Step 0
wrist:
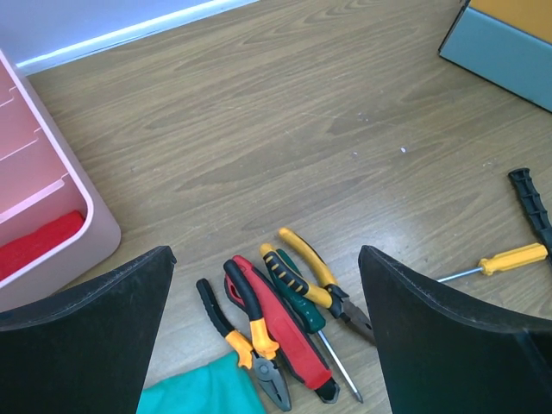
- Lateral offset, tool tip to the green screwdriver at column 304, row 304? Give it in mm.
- Right 31 mm
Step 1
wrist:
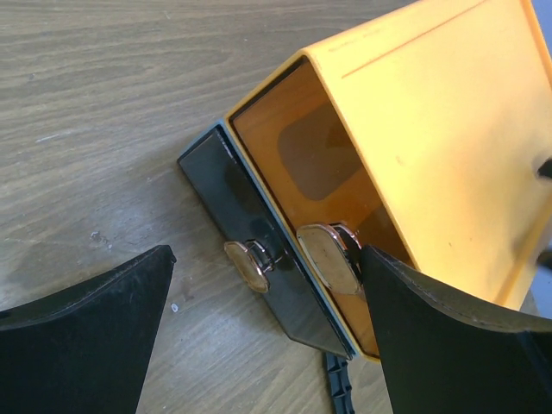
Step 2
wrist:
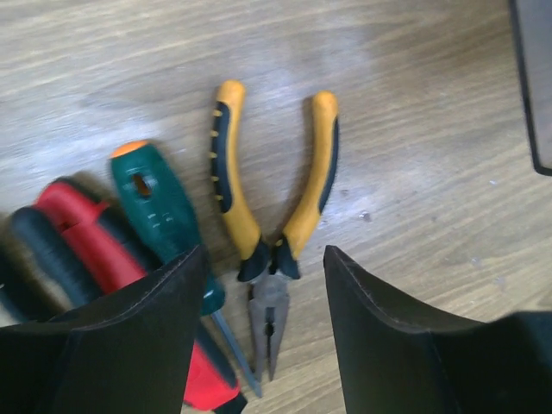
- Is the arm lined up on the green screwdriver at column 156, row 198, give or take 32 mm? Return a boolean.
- False
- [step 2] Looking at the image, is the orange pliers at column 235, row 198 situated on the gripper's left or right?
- Left
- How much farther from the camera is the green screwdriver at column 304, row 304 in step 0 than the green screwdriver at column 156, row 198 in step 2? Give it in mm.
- 179 mm
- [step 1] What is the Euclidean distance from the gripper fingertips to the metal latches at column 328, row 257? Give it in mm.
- 28 mm
